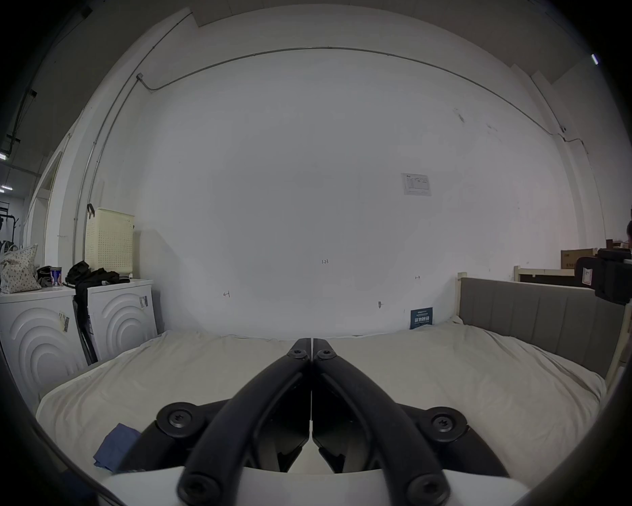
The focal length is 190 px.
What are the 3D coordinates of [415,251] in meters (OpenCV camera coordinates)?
(0.653, -0.009, 1.162)

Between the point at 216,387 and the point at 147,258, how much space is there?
1.29 meters

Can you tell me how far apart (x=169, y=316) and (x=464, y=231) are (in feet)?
7.64

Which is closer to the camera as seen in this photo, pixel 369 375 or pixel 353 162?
pixel 369 375

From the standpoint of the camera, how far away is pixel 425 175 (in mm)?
1185

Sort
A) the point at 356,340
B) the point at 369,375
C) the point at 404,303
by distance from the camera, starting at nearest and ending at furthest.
the point at 369,375 < the point at 356,340 < the point at 404,303

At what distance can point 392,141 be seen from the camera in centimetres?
119.6

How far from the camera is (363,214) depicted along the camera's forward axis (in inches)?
46.29

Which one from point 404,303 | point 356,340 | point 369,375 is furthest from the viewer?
point 404,303

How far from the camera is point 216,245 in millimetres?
1176

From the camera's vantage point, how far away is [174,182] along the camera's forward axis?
3.929 ft

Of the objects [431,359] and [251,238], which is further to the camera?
[251,238]

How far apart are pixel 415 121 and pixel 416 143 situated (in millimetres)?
239

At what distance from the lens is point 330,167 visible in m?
1.19

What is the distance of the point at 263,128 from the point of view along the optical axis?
3.942 ft

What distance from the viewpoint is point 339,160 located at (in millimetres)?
1191

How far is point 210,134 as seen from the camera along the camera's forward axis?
120.5cm

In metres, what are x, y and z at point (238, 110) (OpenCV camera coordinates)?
(-0.625, -1.158, 1.208)

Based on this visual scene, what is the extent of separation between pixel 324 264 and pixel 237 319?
0.68 metres

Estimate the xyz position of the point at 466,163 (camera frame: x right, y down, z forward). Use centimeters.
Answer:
(126.7, -75.8, 118.8)

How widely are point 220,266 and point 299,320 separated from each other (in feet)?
2.06

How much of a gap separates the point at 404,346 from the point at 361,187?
981 millimetres

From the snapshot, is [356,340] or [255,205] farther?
[255,205]
